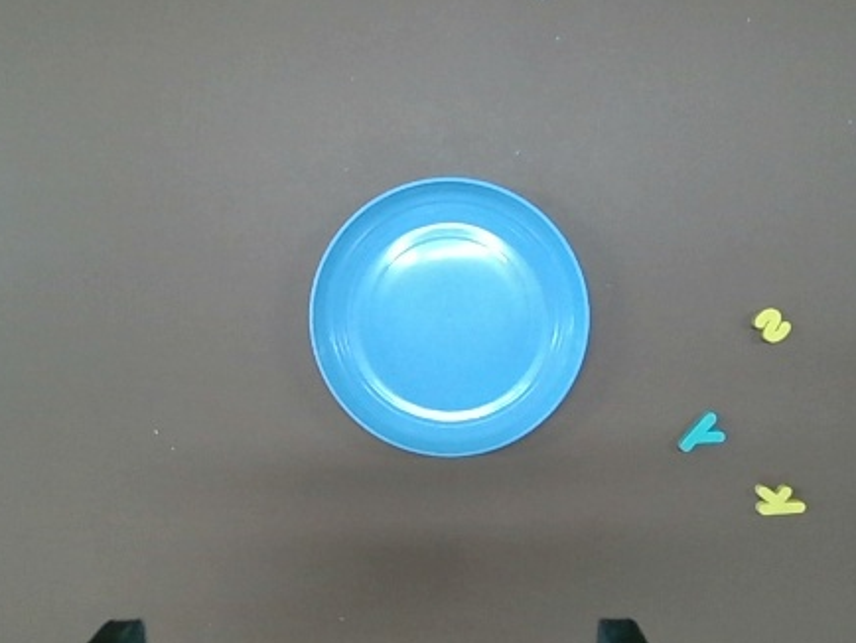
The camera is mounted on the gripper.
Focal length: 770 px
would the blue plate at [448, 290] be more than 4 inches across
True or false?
True
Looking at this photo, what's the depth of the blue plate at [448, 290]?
~0.557 meters
